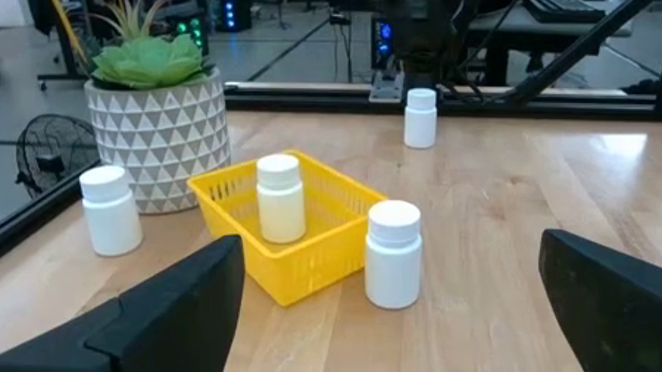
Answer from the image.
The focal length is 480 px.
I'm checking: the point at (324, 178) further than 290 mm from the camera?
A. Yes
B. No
A. Yes
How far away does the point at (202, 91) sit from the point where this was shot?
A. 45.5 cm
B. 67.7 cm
A. 45.5 cm
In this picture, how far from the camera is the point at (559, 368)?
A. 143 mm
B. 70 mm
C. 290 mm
C. 290 mm
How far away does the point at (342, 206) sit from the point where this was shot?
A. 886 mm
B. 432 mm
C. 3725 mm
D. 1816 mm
B. 432 mm
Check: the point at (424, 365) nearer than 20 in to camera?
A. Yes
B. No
A. Yes
